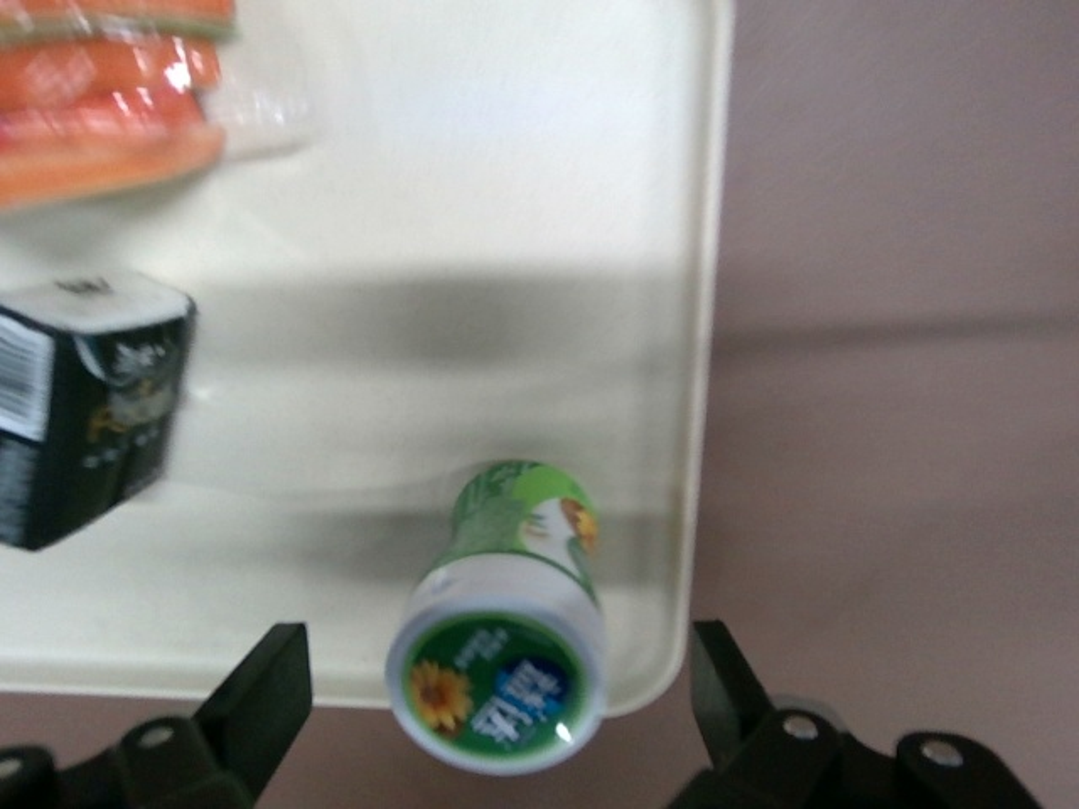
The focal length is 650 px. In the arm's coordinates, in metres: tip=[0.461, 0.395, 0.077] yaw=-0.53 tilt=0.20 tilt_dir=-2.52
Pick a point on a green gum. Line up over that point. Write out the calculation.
Green gum: pixel (506, 632)
Going straight down, the gripper lands at: (506, 628)
Gap right in the image: about 0.001 m
Gap up in the image: about 0.002 m
Image right, in the arm's axes = (cos(yaw), sin(yaw)) = (cos(-0.53), sin(-0.53)) = (0.863, -0.506)
Image up, in the arm's axes = (-sin(yaw), cos(yaw)) = (0.506, 0.863)
Move = gap right * image right + gap up * image up = 0.001 * (0.863, -0.506) + 0.002 * (0.506, 0.863) = (0.002, 0.001) m
Goal = tip + move = (0.461, 0.395) + (0.002, 0.001) = (0.463, 0.396) m
Distance to move = sqrt(0.002^2 + 0.001^2) = 0.002 m
Already lined up (within 0.02 m)? 0.002 < 0.02, so yes
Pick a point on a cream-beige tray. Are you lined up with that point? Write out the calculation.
Cream-beige tray: pixel (506, 253)
Going straight down, the gripper lands at: (506, 628)
Gap right in the image: about -0.008 m
Gap up in the image: about 0.080 m
Image right, in the arm's axes = (cos(yaw), sin(yaw)) = (cos(-0.53), sin(-0.53)) = (0.863, -0.506)
Image up, in the arm's axes = (-sin(yaw), cos(yaw)) = (0.506, 0.863)
Move = gap right * image right + gap up * image up = -0.008 * (0.863, -0.506) + 0.080 * (0.506, 0.863) = (0.034, 0.073) m
Goal = tip + move = (0.461, 0.395) + (0.034, 0.073) = (0.495, 0.468) m
Distance to move = sqrt(0.034^2 + 0.073^2) = 0.081 m
Lined up (within 0.02 m)? 0.081 >= 0.02, so no
